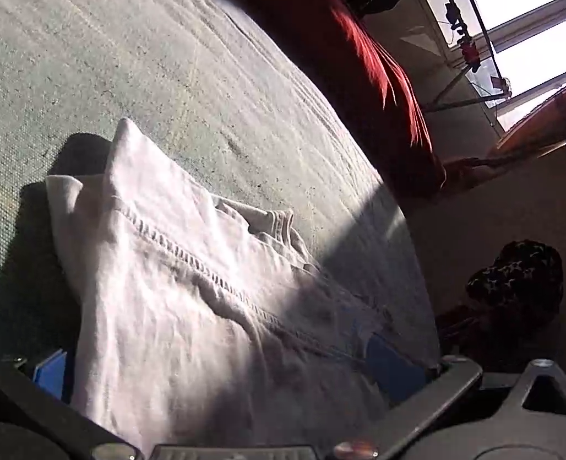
**Tell which is farther away: the surface at (x=507, y=214) or the surface at (x=219, y=286).**
The surface at (x=507, y=214)

**What's the camera depth reading for the surface at (x=186, y=373)? Roughly is fine.**
Approx. 16 centimetres

**What's the depth of the surface at (x=533, y=299) in this frame? Roughly is fine.**
Approx. 124 centimetres

